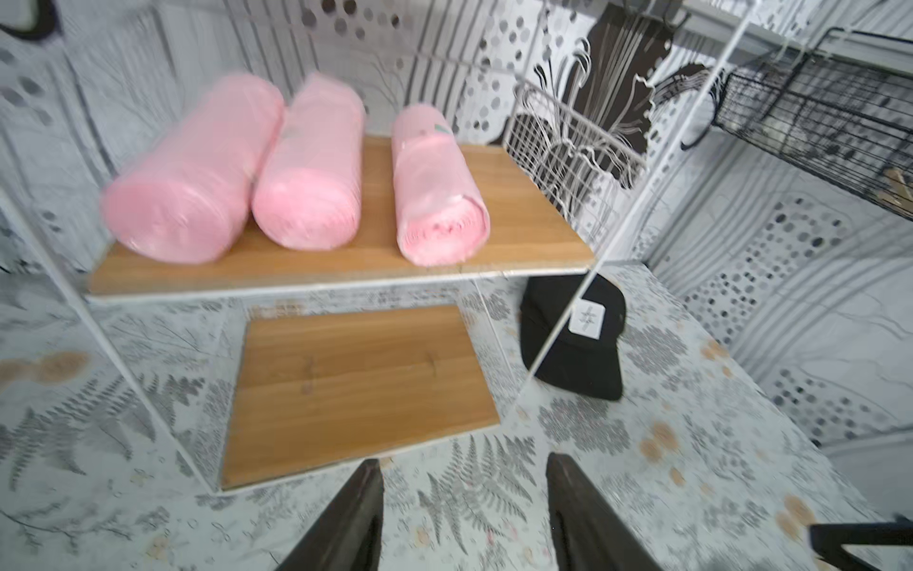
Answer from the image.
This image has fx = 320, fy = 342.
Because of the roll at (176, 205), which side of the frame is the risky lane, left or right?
left
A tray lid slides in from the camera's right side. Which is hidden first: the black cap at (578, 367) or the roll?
the black cap
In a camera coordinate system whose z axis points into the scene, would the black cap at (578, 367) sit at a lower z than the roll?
no
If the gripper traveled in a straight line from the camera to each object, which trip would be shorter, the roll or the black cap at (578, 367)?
the roll
